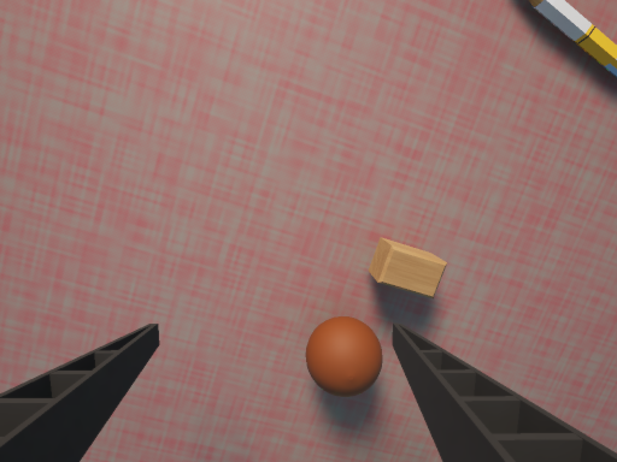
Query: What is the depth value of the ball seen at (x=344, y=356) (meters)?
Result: 0.168m
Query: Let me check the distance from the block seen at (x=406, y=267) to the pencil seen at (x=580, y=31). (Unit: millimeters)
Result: 144mm
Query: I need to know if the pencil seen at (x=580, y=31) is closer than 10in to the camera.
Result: yes
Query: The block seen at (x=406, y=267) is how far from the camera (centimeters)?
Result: 17.8cm
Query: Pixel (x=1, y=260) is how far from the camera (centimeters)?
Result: 18.5cm
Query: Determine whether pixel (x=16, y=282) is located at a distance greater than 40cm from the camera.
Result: no
